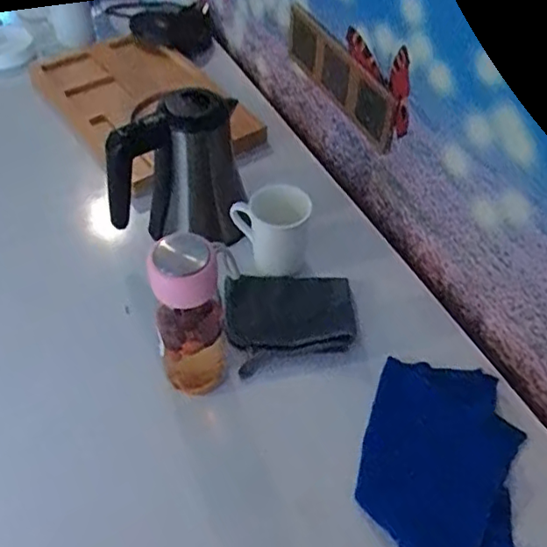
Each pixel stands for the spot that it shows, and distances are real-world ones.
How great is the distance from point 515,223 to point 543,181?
5.8 cm

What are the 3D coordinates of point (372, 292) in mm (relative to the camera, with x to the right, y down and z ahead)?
(122, 23, 755)

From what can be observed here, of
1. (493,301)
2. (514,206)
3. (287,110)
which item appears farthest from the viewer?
(287,110)

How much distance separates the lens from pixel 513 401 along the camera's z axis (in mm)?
662

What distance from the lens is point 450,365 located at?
0.69 metres

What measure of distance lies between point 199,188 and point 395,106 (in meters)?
0.25

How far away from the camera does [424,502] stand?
1.958 feet

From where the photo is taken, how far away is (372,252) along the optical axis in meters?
0.80

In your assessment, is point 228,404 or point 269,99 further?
point 269,99

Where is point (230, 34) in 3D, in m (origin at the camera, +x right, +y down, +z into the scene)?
(-0.077, -0.424, 1.088)

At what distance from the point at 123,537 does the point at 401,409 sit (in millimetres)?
312

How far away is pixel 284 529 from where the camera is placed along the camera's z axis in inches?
24.01

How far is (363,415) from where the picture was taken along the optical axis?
652mm

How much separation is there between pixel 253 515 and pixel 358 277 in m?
0.31

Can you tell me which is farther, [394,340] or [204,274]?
[394,340]

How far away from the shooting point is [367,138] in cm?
80.2

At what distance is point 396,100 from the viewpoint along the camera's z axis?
2.310 feet

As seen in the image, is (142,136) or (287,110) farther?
(287,110)

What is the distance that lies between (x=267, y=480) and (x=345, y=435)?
92 mm

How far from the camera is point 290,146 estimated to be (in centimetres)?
93.8

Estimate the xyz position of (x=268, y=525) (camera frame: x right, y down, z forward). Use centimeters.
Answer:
(-0.5, 24.9, 61.0)

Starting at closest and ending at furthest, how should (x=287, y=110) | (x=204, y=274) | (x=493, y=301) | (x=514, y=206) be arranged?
(x=204, y=274) < (x=514, y=206) < (x=493, y=301) < (x=287, y=110)

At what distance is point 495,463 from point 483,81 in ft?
1.24
